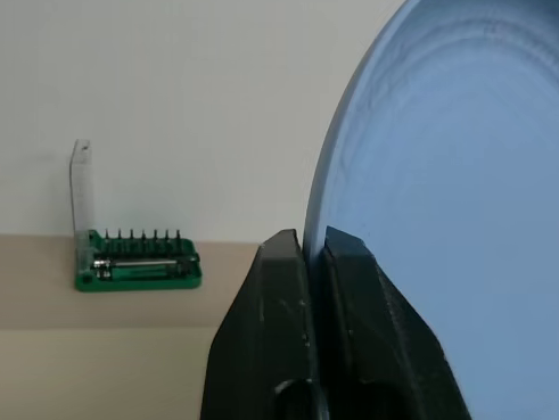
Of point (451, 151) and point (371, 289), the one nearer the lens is point (371, 289).
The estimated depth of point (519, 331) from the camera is 6 in.
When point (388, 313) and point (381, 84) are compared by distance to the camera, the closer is point (388, 313).
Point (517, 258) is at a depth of 6 in.
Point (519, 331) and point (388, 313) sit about 4 in from each other.
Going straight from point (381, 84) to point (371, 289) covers 3 in.
